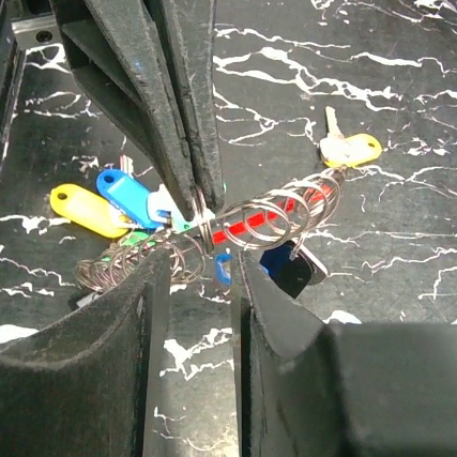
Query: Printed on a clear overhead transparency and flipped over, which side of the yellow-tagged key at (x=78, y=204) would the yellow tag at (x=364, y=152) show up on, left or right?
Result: left
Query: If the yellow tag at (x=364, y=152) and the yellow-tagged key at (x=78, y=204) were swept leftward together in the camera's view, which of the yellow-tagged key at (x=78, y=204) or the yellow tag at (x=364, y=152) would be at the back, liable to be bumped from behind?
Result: the yellow tag
